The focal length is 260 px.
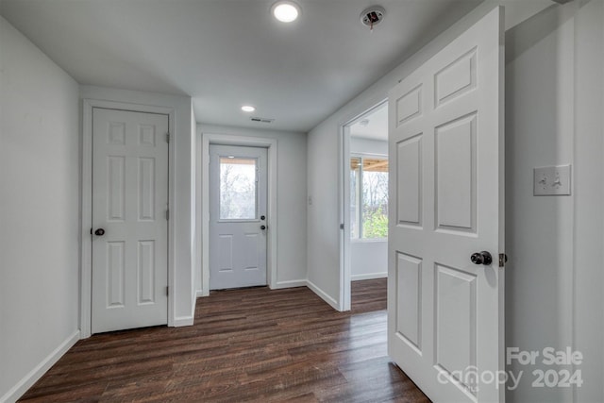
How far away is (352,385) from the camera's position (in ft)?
5.63

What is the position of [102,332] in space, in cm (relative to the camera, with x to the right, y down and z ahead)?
(-182, 120, 240)

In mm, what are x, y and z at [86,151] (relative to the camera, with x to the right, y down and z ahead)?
(-1906, -442, 2328)

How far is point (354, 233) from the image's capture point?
4289 mm

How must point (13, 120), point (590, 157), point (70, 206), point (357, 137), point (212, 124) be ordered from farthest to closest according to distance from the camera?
point (357, 137), point (212, 124), point (70, 206), point (13, 120), point (590, 157)

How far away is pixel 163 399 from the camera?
1596 mm

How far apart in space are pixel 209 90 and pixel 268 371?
239 cm

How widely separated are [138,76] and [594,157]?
2.87 meters

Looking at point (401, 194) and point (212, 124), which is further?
point (212, 124)

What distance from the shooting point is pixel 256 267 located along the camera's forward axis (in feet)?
12.5

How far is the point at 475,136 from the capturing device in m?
1.26

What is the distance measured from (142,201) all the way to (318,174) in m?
2.02

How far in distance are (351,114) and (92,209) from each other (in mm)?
2569

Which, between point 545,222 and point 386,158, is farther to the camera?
point 386,158

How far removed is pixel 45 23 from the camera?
5.09 ft

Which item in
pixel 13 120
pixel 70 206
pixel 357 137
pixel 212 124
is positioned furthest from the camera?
pixel 357 137

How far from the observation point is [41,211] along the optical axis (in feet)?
5.98

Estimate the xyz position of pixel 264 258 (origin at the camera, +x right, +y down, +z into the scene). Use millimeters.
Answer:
(-546, 829, 3855)

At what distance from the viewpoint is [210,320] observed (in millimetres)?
2713

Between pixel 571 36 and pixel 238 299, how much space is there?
3.49 metres

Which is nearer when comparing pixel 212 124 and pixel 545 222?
pixel 545 222

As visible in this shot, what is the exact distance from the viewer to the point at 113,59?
1.93 m

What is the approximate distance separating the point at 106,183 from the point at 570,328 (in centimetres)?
322
